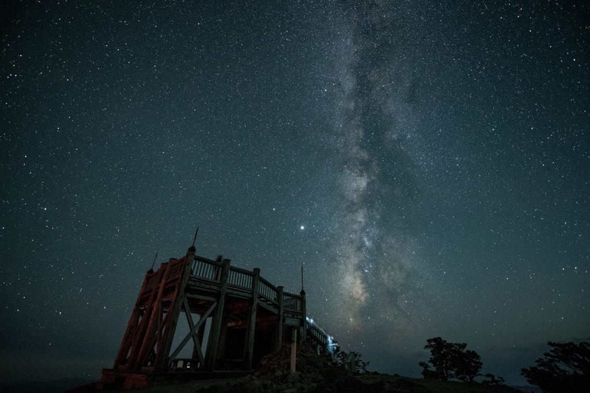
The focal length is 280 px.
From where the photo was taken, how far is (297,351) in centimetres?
1103

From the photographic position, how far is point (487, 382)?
1378 cm

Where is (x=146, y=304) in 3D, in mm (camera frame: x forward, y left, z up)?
(14344, 7543, -5478)

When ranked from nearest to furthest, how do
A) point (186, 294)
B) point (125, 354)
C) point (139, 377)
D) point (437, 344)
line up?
point (139, 377) → point (186, 294) → point (125, 354) → point (437, 344)

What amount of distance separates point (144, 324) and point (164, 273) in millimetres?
2431

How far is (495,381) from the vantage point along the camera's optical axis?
549 inches

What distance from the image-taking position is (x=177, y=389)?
9195 millimetres

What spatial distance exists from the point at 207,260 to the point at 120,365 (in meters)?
6.61

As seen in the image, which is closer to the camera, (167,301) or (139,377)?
(139,377)

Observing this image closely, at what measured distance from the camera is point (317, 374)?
385 inches

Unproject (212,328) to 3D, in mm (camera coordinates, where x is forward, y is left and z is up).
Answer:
(12094, 3520, -5656)

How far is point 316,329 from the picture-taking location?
1886 cm

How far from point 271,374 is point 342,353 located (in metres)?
12.8

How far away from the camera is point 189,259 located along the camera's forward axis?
12.1 metres

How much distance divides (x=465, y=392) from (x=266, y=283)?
31.4 feet

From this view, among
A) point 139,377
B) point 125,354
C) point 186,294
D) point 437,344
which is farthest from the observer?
point 437,344

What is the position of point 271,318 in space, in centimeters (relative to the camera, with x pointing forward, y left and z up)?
(1623, 134, -703)

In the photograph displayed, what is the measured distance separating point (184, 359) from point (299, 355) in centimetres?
719

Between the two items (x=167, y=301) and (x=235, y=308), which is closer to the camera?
(x=167, y=301)

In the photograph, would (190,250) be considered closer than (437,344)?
Yes

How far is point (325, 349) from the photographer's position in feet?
63.0

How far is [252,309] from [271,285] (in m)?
2.04

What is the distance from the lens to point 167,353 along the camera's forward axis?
425 inches
